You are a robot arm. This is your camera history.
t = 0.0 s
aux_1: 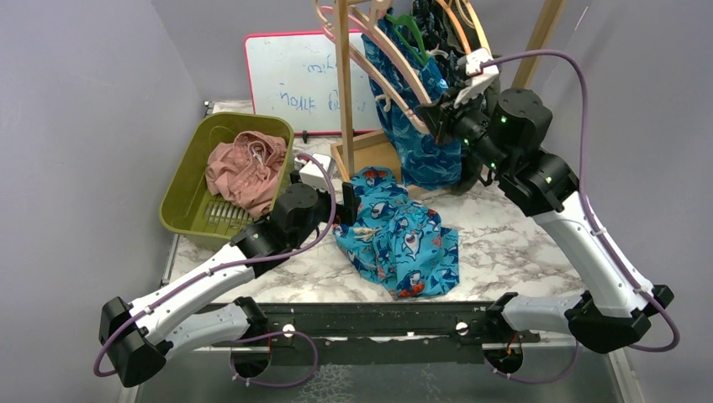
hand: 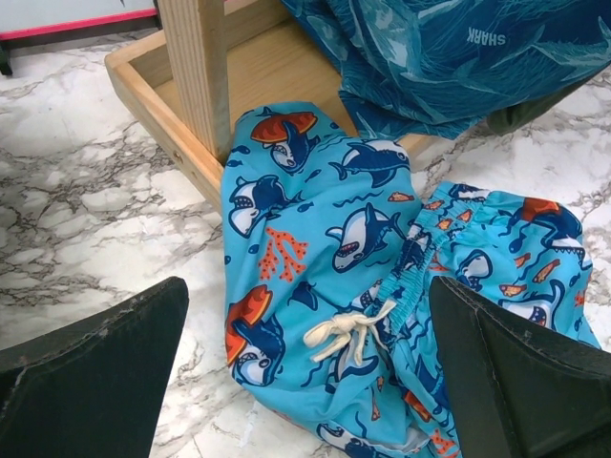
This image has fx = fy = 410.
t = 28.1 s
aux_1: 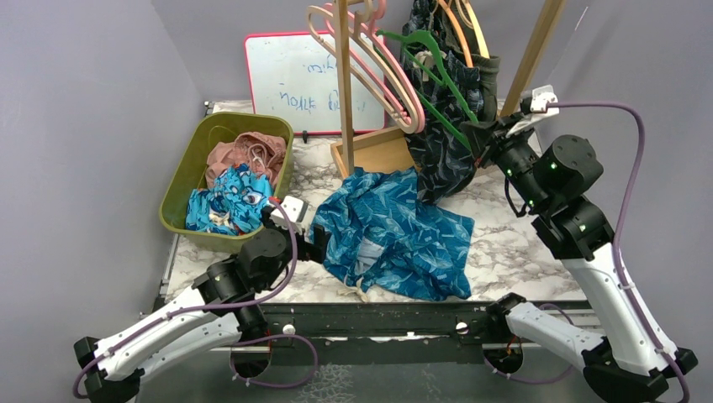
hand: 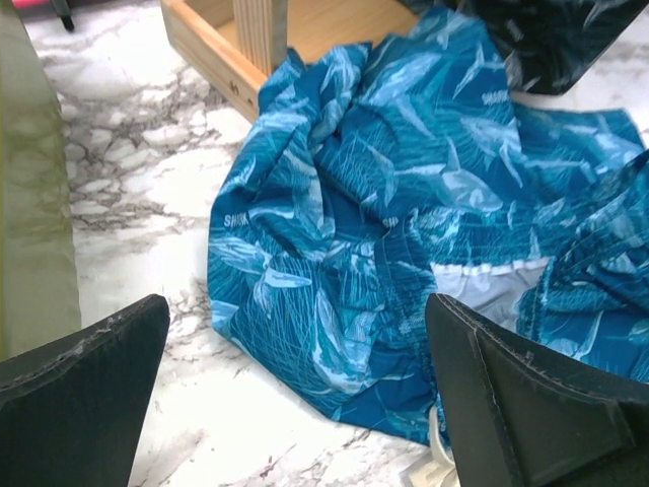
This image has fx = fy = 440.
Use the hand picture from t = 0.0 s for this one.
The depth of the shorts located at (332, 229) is 0.328 metres.
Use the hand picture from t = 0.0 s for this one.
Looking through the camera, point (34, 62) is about 0.416 metres away.
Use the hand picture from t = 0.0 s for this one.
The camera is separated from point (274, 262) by 0.325 metres.
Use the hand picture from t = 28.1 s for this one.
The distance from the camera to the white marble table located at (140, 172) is 0.377 metres.
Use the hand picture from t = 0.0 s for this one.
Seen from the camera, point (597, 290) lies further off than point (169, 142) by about 0.060 metres.
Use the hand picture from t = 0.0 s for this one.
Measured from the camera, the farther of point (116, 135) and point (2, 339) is point (116, 135).
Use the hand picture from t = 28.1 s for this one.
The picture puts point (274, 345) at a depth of 0.293 metres.
